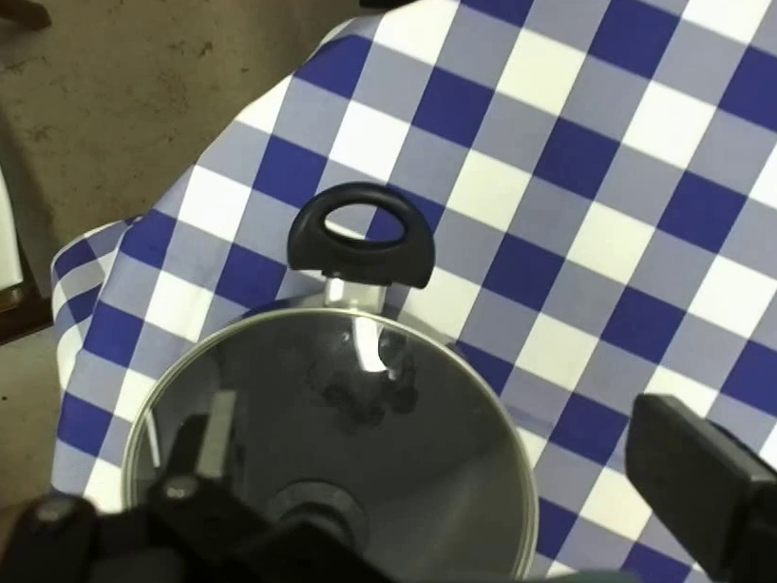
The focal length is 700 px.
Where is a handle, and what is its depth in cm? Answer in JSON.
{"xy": [380, 263], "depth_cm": 38.6}
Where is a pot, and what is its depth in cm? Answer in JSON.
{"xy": [359, 439], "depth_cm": 40.5}
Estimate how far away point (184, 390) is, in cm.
41.9
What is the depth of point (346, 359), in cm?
40.1
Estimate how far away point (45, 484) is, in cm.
140.1
